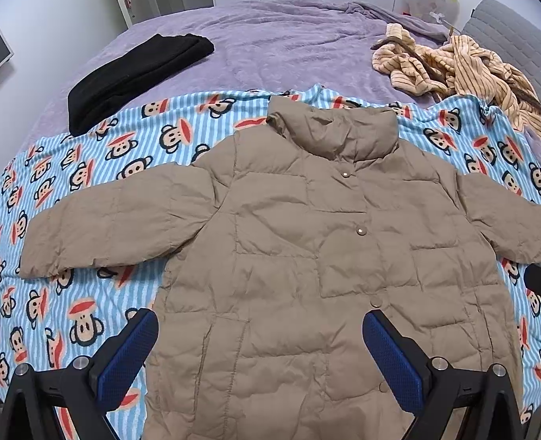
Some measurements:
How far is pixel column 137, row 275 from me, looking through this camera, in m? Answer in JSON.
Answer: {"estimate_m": 0.314}
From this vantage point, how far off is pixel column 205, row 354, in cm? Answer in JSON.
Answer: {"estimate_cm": 23.6}
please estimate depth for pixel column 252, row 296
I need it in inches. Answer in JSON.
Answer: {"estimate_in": 10.9}
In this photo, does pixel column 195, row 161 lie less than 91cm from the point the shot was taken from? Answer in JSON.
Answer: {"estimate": true}
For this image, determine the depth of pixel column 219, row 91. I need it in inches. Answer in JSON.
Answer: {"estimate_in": 18.7}
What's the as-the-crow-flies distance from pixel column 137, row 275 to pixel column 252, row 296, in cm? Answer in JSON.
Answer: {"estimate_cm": 17.7}
